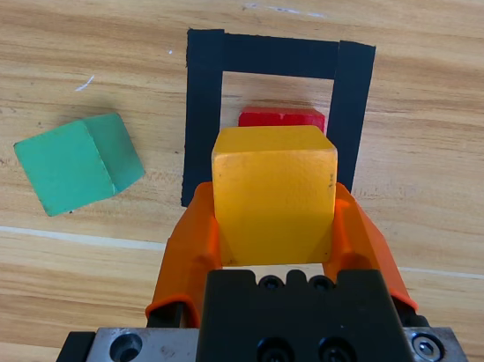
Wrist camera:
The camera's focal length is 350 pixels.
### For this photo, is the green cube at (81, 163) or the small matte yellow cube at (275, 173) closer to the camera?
The small matte yellow cube

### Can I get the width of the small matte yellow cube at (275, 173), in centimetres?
About 3.8 cm

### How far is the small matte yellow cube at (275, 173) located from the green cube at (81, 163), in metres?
About 0.109 m

